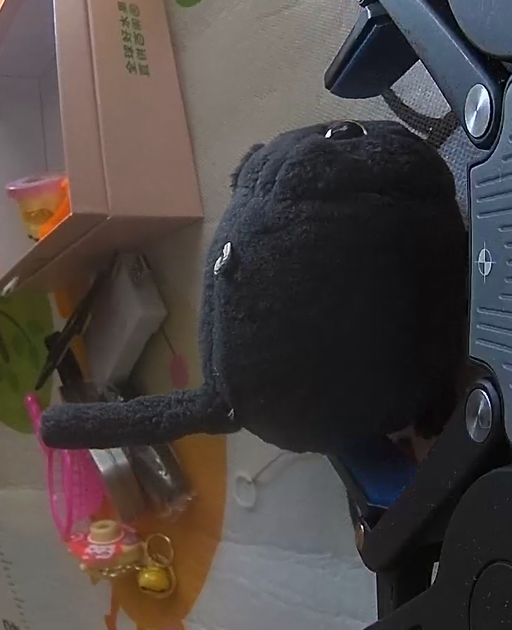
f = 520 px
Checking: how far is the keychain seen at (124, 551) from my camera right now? 29.0 cm
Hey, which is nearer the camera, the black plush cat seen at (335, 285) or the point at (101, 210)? the black plush cat seen at (335, 285)
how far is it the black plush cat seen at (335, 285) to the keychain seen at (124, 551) 26.1 cm
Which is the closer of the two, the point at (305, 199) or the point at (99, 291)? the point at (305, 199)
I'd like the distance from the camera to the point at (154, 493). 26.2 cm
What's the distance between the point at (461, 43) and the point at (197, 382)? 21.5 cm
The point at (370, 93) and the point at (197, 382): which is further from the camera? the point at (197, 382)
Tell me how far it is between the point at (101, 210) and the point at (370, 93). 13.1 cm
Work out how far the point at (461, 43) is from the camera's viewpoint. 6.5 cm
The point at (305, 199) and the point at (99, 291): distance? 21.5 cm
